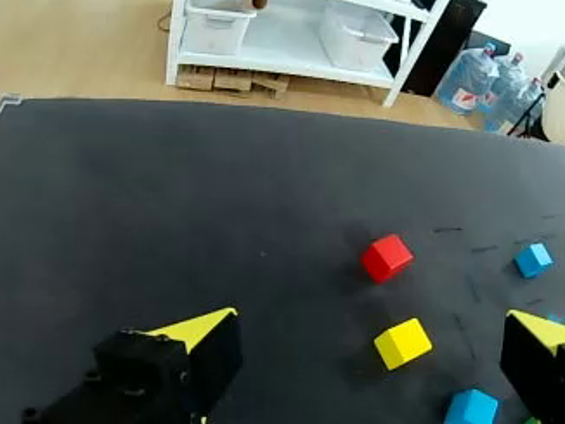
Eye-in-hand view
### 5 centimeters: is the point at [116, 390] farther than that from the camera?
Yes

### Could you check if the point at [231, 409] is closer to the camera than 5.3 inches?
No

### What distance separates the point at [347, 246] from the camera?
34.5 centimeters

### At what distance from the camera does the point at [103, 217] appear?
30.4 centimeters

